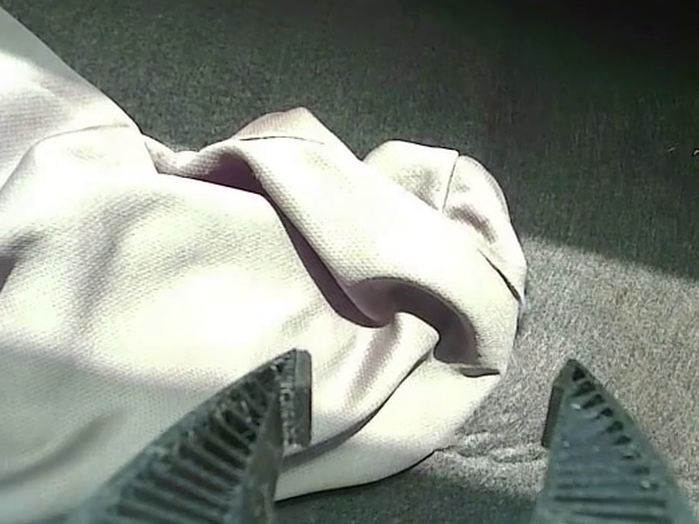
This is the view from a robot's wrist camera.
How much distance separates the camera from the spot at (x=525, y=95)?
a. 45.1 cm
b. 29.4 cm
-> b
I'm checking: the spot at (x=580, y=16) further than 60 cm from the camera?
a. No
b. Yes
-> a
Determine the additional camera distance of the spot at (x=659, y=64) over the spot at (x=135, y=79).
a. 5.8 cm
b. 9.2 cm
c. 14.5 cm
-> a
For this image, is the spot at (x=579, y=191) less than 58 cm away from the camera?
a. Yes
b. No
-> a
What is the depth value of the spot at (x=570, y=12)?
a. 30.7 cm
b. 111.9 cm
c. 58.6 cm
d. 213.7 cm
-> a
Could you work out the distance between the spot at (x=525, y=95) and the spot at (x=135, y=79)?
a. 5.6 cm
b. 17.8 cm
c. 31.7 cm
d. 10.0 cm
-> b
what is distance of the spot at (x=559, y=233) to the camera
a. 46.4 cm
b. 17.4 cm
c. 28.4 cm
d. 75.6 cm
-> c
